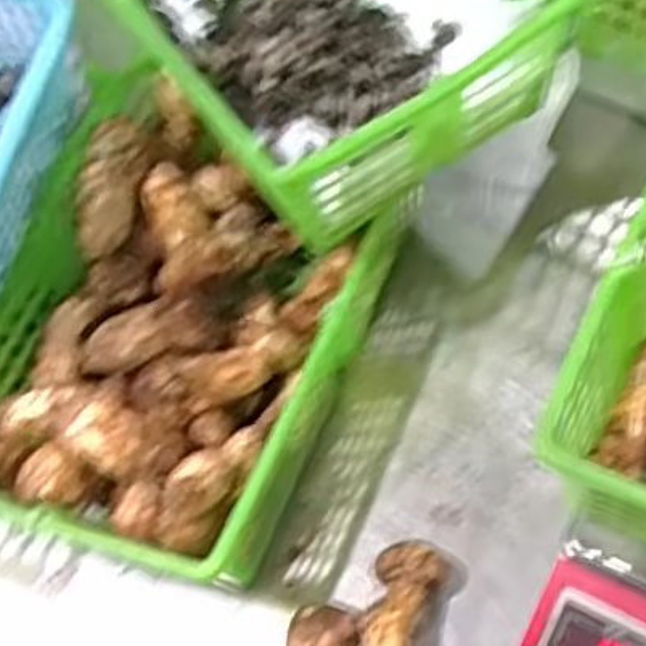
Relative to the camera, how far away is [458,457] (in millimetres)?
622

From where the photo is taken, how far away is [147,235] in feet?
2.18

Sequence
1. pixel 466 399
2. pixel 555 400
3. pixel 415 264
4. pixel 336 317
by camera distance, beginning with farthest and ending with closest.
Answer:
pixel 415 264 → pixel 466 399 → pixel 336 317 → pixel 555 400

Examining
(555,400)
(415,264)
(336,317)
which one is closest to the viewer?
(555,400)

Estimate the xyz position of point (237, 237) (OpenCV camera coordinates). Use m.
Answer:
(-0.054, -0.057, 0.657)

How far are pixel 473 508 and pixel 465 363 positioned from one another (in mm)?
104

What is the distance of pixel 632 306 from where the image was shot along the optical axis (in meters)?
0.45

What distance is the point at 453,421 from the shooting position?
63.4cm

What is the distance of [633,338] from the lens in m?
0.47

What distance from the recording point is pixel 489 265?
0.70 m

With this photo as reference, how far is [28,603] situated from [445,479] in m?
0.28

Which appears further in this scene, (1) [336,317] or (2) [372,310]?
(2) [372,310]

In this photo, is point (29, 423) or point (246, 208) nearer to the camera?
point (29, 423)

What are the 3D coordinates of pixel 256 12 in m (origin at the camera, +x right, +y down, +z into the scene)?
(-0.040, -0.202, 0.648)

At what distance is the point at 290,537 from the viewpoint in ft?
2.01

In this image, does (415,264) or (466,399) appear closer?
(466,399)

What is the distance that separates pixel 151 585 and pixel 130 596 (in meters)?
0.01

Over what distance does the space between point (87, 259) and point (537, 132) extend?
0.35 metres

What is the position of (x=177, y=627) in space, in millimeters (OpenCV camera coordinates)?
(-88, 189, 603)

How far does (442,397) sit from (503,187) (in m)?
0.18

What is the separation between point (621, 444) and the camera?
0.46 metres

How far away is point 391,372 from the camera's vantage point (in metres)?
0.66

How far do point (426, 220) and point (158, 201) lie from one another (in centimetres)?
19.8
